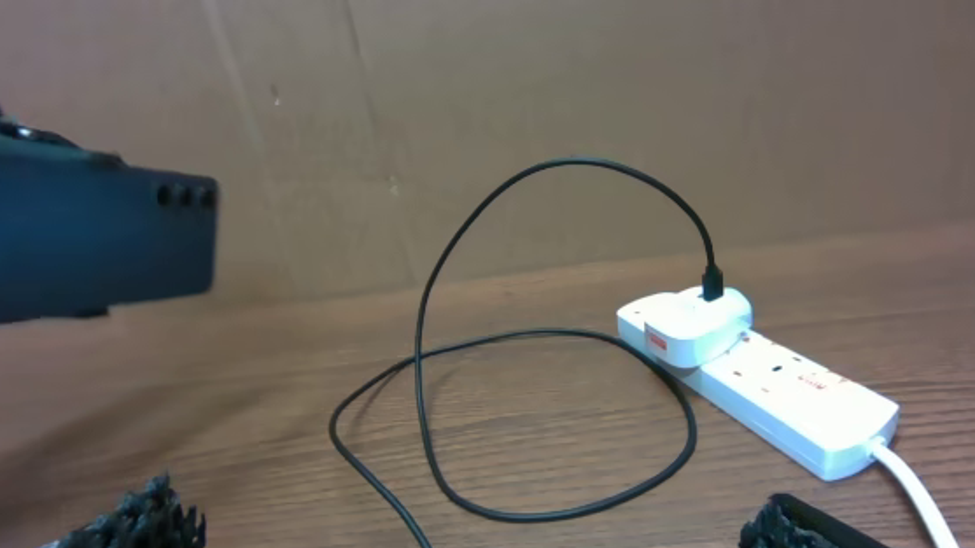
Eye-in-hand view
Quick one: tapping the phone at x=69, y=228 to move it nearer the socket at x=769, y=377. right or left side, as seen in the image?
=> left
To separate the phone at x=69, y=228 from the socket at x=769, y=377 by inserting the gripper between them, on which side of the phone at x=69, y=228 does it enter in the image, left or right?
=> right
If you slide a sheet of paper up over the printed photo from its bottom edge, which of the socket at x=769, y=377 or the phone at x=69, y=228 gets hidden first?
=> the socket
